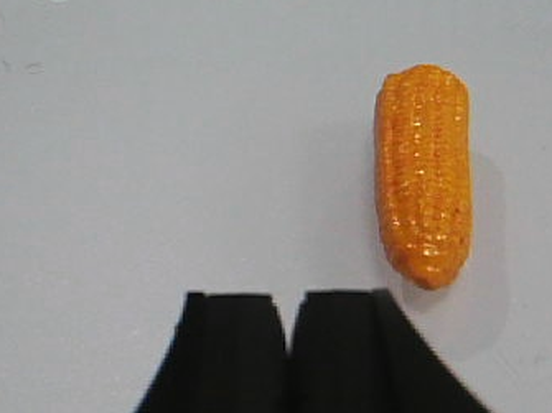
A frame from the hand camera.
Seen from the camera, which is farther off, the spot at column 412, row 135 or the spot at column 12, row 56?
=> the spot at column 12, row 56
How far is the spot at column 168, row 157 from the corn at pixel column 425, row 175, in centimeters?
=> approximately 15.8 centimetres
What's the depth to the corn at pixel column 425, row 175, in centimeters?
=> approximately 33.9 centimetres
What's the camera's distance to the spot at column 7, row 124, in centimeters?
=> approximately 49.0 centimetres
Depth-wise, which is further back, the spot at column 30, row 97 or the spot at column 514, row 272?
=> the spot at column 30, row 97
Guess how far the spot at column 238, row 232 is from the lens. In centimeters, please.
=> approximately 38.2 centimetres
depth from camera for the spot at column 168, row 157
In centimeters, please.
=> approximately 43.9 centimetres
